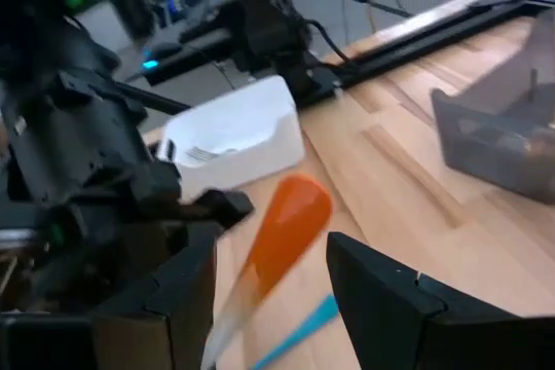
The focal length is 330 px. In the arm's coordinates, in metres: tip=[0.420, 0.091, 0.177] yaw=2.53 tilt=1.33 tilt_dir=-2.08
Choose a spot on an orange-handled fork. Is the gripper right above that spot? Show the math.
Orange-handled fork: at (280, 238)
Spot straight below the gripper: (277, 243)
Error right in the image ≈ 0.002 m
Error up in the image ≈ -0.001 m
Image right, in the arm's axes = (cos(yaw), sin(yaw)) = (cos(2.53), sin(2.53)) = (-0.819, 0.574)
Image up, in the arm's axes = (-sin(yaw), cos(yaw)) = (-0.574, -0.819)
Move = error right × image right + error up × image up = 0.002 × (-0.819, 0.574) + (-0.001) × (-0.574, -0.819) = (-0.001, 0.002) m
New position = tip + move = (0.420, 0.091) + (-0.001, 0.002) = (0.419, 0.093) m
Distance to move = √((-0.001)² + 0.002²) = 0.002 m
Lined up (within 0.02 m)? 0.002 < 0.02, so yes
